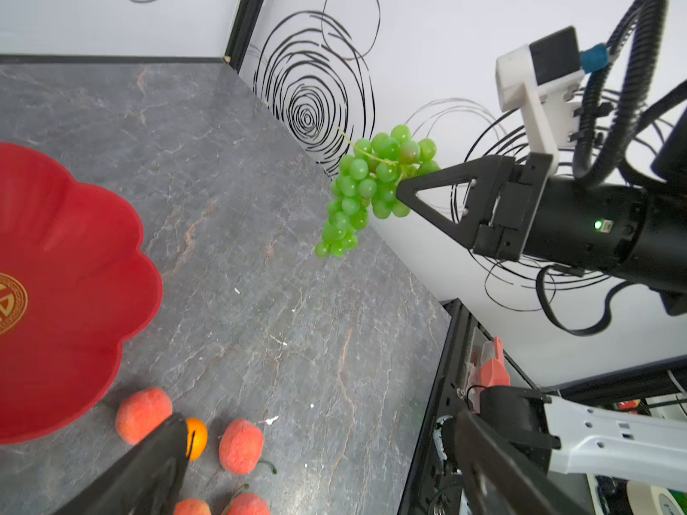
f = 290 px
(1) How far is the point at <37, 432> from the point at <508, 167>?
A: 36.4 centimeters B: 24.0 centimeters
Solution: A
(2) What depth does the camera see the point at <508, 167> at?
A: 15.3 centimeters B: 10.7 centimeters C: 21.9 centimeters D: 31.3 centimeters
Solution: C
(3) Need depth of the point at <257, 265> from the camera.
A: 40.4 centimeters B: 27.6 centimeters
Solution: A
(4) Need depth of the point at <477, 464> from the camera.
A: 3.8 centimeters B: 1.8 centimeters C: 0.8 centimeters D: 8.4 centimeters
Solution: D
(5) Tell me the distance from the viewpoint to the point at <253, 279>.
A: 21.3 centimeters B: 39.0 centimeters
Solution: B
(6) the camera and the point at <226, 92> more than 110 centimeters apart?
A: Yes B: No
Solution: B
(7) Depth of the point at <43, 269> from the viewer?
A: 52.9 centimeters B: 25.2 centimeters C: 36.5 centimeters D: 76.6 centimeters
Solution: B
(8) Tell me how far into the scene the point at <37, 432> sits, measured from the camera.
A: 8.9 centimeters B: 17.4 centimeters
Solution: B
